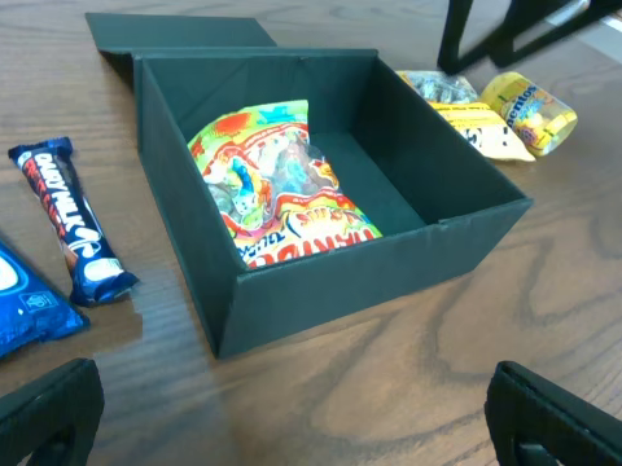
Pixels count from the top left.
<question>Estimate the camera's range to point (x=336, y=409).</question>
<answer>8.9 inches.</answer>
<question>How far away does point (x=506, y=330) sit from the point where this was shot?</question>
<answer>11.7 inches.</answer>
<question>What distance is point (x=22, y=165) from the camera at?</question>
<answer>10.2 inches.</answer>
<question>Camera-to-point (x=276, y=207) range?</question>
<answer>11.0 inches.</answer>
